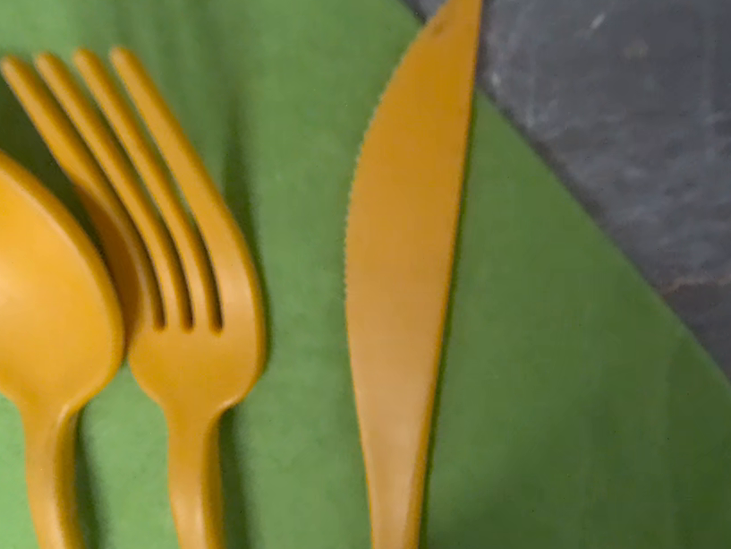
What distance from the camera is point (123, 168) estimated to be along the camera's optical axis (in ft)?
0.26

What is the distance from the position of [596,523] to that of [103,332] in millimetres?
73

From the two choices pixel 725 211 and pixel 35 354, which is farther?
pixel 35 354

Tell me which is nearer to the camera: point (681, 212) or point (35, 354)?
point (681, 212)

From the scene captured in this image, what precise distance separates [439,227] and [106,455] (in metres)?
0.07

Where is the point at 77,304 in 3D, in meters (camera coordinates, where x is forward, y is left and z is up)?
(0.085, 0.040, -0.004)

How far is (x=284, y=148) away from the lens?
0.08m

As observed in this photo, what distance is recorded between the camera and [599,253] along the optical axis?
72mm

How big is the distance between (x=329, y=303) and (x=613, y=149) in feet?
0.13

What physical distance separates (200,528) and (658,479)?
0.219ft

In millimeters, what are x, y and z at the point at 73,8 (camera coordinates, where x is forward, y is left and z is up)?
(80, 36, 31)

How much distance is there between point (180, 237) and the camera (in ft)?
0.27

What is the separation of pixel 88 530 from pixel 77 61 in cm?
7.5

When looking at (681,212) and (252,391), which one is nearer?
(681,212)

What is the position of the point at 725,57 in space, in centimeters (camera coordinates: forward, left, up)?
(6.6, -3.9, 2.2)

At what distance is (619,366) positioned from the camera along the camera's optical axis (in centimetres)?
7.4

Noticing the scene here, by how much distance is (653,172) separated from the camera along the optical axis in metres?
0.07

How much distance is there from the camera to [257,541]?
0.10 metres

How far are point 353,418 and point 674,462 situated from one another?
4.3cm

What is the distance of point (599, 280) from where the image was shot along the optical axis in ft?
0.24

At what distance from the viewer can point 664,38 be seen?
2.64 inches
